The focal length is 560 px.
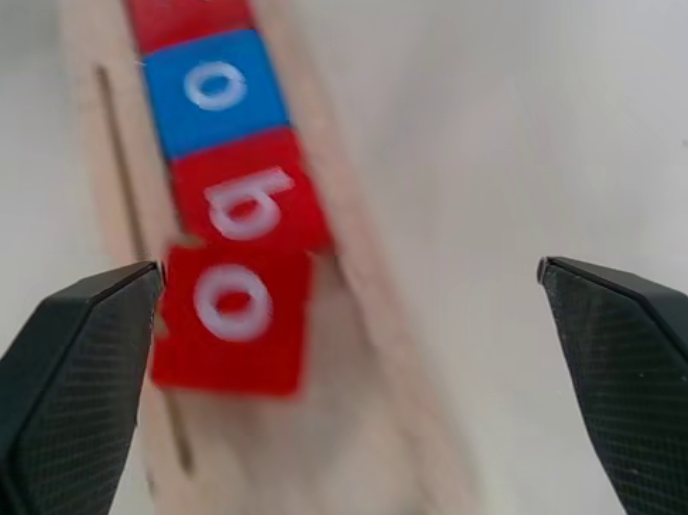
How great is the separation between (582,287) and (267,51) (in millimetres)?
100

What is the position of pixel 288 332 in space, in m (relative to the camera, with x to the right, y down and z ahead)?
(-0.012, 0.016, 0.120)

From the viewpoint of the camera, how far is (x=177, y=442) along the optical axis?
12.0 cm

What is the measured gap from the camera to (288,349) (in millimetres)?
119

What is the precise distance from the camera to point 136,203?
5.23 inches

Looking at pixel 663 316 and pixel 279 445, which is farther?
pixel 279 445

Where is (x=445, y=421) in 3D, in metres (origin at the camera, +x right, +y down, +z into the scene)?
(0.022, 0.036, 0.125)

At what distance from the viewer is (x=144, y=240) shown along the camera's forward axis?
0.129 meters

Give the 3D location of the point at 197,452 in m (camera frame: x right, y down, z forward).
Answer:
(-0.031, 0.041, 0.118)

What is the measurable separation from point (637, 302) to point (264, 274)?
74 millimetres

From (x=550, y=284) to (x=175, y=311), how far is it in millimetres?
76

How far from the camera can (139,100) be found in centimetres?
14.1

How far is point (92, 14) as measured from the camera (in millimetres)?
152

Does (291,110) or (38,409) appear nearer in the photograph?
(38,409)

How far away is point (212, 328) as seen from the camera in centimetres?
11.8

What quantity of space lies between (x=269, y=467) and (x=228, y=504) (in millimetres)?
11

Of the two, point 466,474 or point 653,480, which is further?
point 466,474

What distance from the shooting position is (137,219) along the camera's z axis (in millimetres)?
131

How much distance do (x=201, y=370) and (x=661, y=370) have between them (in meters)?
0.084

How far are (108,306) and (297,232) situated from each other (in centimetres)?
5.7

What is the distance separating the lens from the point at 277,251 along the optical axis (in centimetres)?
12.5
